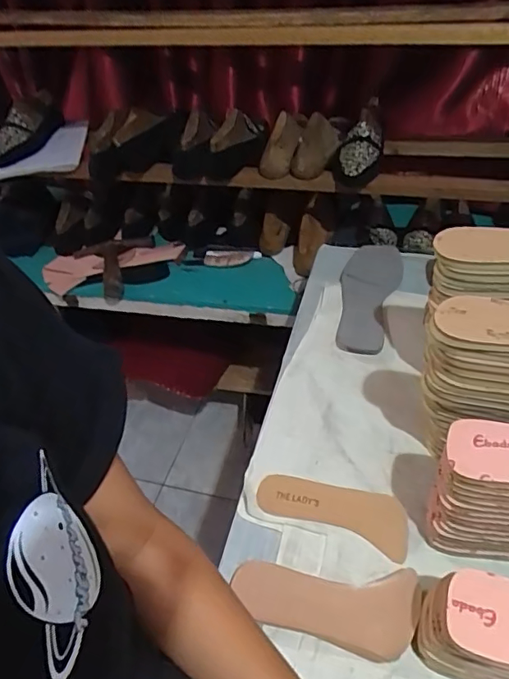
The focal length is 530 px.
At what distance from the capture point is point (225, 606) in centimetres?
34.7

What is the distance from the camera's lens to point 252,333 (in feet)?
4.51

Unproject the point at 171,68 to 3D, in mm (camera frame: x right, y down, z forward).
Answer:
(-176, -580, 1127)

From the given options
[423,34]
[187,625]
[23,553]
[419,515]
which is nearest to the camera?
[23,553]

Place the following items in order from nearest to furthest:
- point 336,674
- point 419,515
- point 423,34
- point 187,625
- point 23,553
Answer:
1. point 23,553
2. point 187,625
3. point 336,674
4. point 419,515
5. point 423,34

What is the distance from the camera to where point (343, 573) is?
49.7cm

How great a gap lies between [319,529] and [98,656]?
324mm

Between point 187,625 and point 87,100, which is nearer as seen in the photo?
point 187,625

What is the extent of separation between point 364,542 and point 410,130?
883mm

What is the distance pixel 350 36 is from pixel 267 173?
288 millimetres

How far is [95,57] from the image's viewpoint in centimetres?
103.2

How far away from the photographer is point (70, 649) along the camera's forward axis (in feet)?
0.63

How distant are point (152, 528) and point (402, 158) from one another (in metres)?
0.93

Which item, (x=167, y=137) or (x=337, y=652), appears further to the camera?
(x=167, y=137)

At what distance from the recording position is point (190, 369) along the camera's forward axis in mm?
1346

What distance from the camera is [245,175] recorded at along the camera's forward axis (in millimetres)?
953

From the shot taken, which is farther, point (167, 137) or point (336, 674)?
point (167, 137)

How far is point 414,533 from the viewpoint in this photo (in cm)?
51.4

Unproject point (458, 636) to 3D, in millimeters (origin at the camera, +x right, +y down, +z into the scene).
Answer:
(144, 209, 370)

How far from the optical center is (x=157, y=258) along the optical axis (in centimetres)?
113.9

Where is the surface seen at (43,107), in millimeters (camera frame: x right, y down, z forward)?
(-427, -469, 1074)

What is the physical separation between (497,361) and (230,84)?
84.1cm

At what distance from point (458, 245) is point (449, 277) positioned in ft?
0.11
